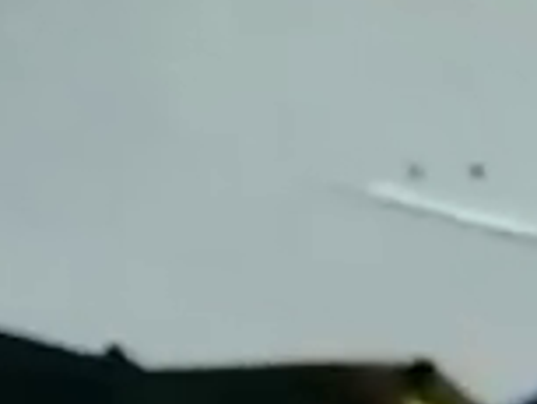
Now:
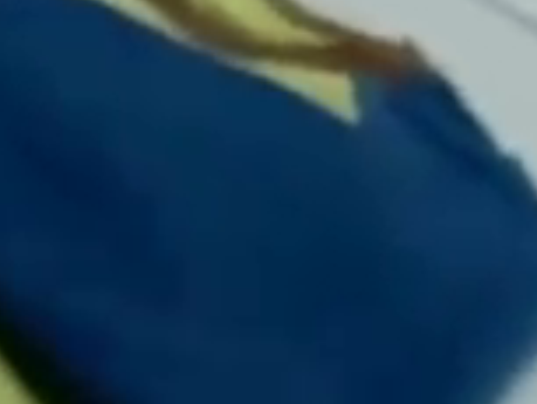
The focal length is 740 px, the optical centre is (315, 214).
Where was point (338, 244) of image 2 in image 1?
out of view
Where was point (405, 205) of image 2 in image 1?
out of view
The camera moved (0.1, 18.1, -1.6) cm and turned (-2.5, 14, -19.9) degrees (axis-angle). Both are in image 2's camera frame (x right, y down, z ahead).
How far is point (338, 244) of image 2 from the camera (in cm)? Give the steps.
Same point in image 1: out of view, so can't triangulate
Depth by eye ~ 19.5 cm
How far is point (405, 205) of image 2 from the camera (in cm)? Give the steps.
Same point in image 1: out of view, so can't triangulate
Depth by eye ~ 21.4 cm
